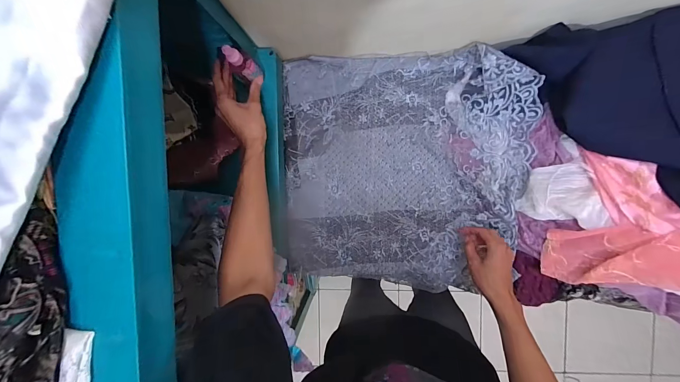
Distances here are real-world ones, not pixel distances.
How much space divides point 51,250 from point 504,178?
2.272ft

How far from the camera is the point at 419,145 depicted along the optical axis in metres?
0.663

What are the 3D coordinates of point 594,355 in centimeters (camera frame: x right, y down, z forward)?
(117.1, 75.8, 133.3)

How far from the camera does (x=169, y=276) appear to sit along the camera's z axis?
0.822 ft

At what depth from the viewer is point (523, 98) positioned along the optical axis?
0.571 metres

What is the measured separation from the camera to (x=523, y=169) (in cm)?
59.0

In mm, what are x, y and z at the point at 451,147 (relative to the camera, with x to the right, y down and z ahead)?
(250, -96, 649)

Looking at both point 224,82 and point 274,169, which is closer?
point 224,82

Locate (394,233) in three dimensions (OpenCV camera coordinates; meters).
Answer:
(0.126, 0.098, 0.674)

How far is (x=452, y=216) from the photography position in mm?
661

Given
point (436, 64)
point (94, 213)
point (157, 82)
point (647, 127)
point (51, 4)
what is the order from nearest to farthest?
point (51, 4) → point (94, 213) → point (157, 82) → point (647, 127) → point (436, 64)

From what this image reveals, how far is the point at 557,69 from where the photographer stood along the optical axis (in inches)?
21.81

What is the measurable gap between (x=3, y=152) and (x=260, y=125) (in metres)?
0.370

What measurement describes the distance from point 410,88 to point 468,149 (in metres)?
0.188

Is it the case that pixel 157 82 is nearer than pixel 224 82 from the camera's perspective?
Yes

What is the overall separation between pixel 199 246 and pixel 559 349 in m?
1.664

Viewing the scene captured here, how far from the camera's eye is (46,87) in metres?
0.180

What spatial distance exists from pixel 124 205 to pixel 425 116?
0.593 m

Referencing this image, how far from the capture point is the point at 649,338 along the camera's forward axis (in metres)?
1.290

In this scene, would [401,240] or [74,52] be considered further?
[401,240]

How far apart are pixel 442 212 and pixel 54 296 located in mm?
631

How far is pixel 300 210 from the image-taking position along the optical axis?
67.8 centimetres

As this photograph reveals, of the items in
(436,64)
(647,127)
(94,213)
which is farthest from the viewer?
(436,64)
